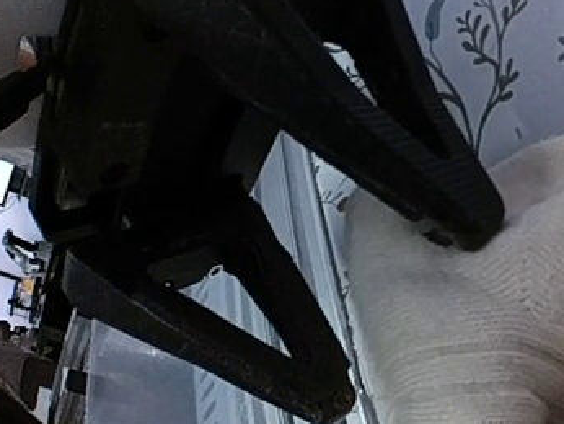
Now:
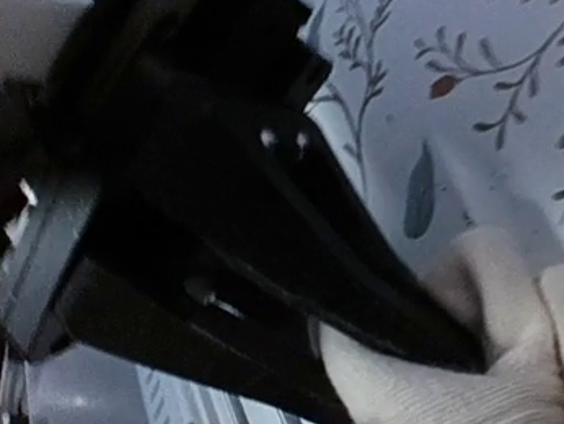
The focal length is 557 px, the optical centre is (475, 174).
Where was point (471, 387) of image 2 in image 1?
moved
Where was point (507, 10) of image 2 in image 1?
out of view
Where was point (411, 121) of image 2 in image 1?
[547, 139]
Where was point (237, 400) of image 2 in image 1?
out of view
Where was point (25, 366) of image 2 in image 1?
[92, 322]
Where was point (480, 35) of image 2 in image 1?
out of view
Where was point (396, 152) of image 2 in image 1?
hidden
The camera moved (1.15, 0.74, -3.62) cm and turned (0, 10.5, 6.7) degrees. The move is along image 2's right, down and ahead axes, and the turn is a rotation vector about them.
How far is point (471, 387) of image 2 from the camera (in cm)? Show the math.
Same point in image 1: it moved, so can't triangulate
Estimated depth ~ 9.4 cm
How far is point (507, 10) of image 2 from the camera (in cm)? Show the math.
Same point in image 1: out of view, so can't triangulate
Estimated depth ~ 16.1 cm
